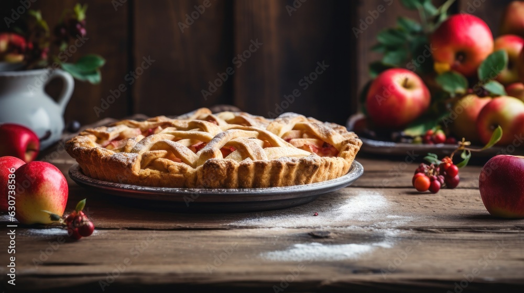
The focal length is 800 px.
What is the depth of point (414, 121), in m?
1.101
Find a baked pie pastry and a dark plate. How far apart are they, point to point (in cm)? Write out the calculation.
Baked pie pastry: pixel (216, 150), depth ≈ 77.8 cm
Dark plate: pixel (216, 196), depth ≈ 72.2 cm
Offset across the image ≈ 4.1 cm
Depth offset = 77.8 - 72.2 = 5.6 cm
Straight-line distance = √(offset across the image² + depth offset²) = √(4.1² + 5.6²) = 6.9 cm
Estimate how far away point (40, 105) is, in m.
1.067
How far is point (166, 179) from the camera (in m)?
0.747
